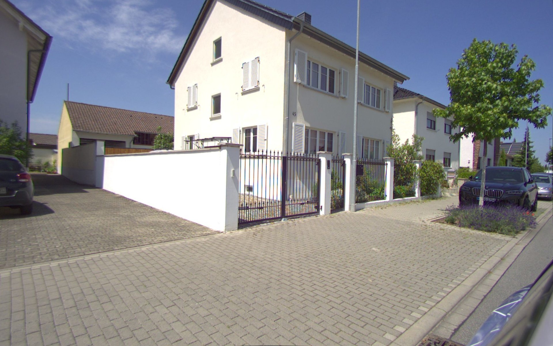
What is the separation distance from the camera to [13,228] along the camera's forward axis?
597 centimetres

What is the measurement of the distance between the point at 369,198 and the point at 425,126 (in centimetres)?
1407

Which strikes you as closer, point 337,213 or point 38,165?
point 337,213

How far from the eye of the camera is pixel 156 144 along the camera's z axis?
2313 centimetres

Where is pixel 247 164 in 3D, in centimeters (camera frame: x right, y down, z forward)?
(-114, -22, 1294)

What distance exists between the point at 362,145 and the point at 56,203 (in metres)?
13.1

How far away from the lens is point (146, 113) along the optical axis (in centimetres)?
3108

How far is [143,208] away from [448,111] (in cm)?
993

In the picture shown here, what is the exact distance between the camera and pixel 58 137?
2945 centimetres

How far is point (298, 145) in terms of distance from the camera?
11706mm

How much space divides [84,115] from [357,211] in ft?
84.3

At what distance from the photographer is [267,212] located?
8.51 metres

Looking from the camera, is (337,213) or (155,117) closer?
(337,213)

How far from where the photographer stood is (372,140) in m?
16.5

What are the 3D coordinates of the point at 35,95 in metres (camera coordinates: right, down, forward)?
(-19.26, -5.80, 23.17)

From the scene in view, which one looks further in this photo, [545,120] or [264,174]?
[264,174]

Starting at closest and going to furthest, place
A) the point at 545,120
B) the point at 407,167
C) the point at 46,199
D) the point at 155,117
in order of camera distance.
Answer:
the point at 545,120
the point at 46,199
the point at 407,167
the point at 155,117

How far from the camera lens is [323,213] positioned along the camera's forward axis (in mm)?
8555

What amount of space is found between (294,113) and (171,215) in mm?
6268

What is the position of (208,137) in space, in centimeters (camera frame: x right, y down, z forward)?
(-347, -167, 1557)

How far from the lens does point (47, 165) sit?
109 feet

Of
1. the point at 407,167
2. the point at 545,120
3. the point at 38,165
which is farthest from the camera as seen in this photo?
the point at 38,165

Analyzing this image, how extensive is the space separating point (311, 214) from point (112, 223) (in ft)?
16.8
